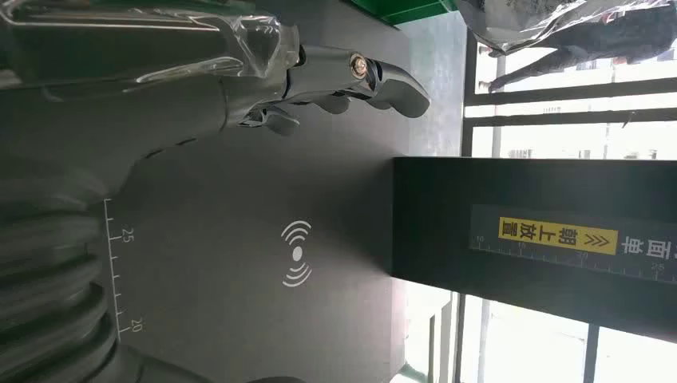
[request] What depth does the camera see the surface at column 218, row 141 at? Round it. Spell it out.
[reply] Twenty-one centimetres.
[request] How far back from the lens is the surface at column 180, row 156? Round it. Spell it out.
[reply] Nineteen centimetres.
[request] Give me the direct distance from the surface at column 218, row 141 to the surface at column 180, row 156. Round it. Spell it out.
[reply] Three centimetres.
